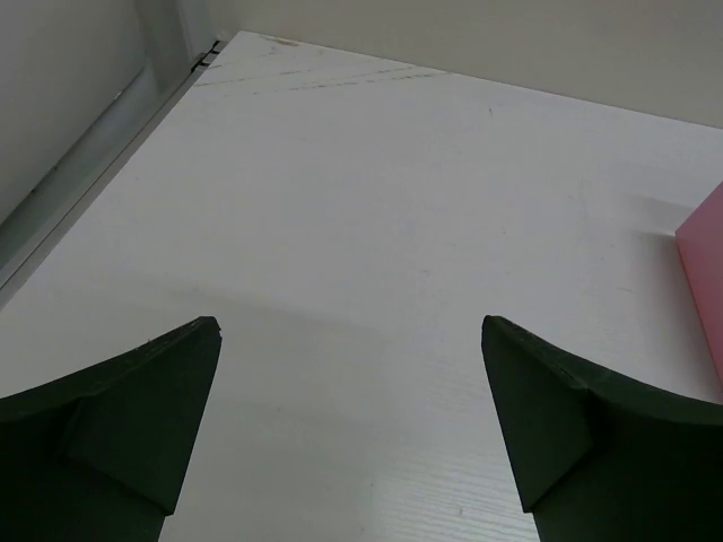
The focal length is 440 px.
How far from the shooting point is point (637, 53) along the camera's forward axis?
1.465ft

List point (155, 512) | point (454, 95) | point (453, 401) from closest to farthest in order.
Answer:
point (155, 512)
point (453, 401)
point (454, 95)

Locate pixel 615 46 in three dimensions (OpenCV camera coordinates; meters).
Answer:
(0.255, -0.235, 0.446)

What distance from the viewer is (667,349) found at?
0.971 ft

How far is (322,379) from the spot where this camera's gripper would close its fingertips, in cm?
11.7

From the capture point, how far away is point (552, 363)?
0.098 metres

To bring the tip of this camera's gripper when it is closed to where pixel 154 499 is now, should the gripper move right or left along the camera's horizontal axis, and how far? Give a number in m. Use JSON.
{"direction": "left", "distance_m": 0.045}

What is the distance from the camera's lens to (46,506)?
0.234ft

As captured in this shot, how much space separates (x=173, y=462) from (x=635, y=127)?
0.534 metres

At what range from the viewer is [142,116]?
1.679 ft

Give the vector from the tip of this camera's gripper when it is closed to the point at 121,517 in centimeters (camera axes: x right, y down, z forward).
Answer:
(-4.5, 3.4, -5.7)

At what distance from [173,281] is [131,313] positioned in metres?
0.032

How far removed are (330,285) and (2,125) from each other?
0.296 meters

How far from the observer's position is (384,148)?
39.8 cm

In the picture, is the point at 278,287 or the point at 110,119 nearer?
the point at 278,287

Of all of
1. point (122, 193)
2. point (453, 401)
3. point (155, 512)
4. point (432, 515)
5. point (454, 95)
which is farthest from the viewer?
point (454, 95)

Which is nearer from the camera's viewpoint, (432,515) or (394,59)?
(432,515)

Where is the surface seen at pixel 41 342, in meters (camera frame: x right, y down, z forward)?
(-0.187, 0.038, 0.252)

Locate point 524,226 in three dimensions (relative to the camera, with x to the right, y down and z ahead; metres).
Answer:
(0.129, -0.041, 0.355)

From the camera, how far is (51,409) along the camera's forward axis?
74 millimetres

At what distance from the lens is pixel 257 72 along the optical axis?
1.490 ft

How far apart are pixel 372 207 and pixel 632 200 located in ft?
0.779

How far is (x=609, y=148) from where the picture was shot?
438 millimetres

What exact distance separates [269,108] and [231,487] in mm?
332

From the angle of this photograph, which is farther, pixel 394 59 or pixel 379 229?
pixel 394 59

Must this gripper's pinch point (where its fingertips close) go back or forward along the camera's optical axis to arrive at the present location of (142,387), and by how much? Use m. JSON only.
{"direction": "back", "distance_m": 0.048}

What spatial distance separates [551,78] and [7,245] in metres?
0.548
